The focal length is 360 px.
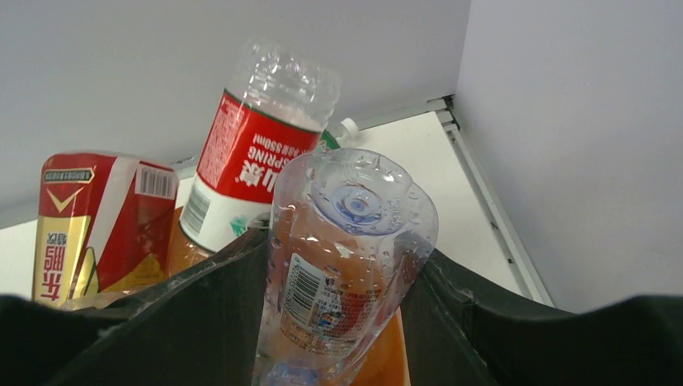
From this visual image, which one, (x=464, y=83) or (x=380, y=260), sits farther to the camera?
(x=464, y=83)

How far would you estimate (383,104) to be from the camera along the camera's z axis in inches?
24.15

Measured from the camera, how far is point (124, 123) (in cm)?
53.3

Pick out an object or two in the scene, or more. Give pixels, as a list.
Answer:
- clear bottle [350, 236]

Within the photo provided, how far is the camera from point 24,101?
0.47 meters

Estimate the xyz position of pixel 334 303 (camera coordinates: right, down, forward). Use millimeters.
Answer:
(-2, 35, 113)

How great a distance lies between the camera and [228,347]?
0.09 m

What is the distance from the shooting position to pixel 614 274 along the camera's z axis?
1.189ft

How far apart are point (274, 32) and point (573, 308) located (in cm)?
51.4

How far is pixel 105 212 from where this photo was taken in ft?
0.63

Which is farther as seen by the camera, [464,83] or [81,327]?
[464,83]

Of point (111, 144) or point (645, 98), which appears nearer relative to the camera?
point (645, 98)

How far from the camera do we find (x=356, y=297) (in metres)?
0.11

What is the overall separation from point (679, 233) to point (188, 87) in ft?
1.87

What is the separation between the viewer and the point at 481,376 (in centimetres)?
6.2

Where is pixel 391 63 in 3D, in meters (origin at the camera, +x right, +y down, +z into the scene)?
(0.076, -0.199, 0.544)

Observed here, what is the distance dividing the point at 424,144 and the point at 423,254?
0.48 meters

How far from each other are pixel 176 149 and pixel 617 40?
598mm
